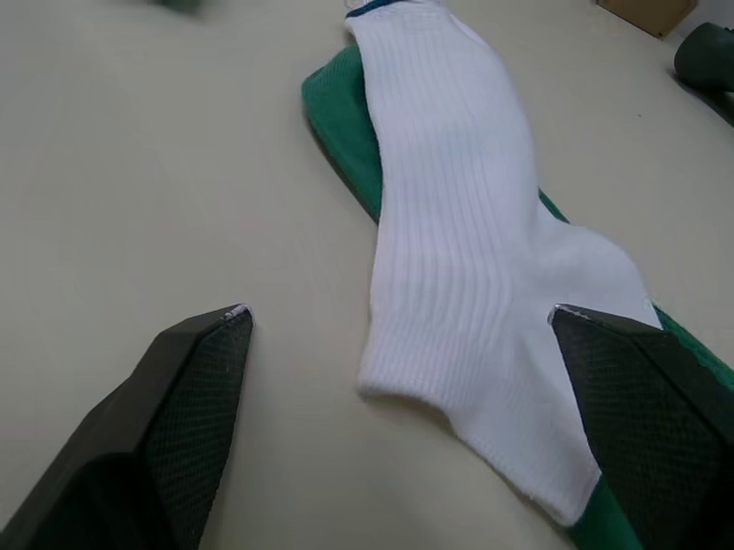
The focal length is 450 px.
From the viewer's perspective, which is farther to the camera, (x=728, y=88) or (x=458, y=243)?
(x=728, y=88)

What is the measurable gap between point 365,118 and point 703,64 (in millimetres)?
375

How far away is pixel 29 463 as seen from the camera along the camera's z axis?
76 millimetres

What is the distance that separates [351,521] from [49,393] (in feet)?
0.208

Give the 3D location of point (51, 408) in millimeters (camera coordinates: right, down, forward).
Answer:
(-58, 25, 81)

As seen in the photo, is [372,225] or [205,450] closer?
[205,450]

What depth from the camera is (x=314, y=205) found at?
0.134 metres

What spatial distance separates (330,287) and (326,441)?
3.9 centimetres

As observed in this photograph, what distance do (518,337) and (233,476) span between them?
0.245ft

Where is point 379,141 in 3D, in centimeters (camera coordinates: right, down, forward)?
(0.4, -4.3, 14.7)

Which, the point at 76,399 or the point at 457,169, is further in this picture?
the point at 457,169

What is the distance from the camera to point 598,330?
84 millimetres

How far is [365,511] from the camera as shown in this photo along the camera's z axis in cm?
9.3

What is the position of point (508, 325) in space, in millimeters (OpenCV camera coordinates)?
(36, 13, 114)

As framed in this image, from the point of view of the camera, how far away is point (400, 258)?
0.120 meters

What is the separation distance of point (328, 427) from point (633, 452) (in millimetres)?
59

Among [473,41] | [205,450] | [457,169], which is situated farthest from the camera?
[473,41]

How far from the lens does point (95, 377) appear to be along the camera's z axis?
0.086m

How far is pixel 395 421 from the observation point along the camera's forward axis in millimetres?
105

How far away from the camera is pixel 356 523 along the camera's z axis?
0.091m

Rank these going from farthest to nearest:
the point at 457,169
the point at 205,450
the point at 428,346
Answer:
the point at 457,169, the point at 428,346, the point at 205,450

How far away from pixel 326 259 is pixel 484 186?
2.12 inches

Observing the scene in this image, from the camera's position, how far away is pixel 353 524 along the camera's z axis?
0.297 feet
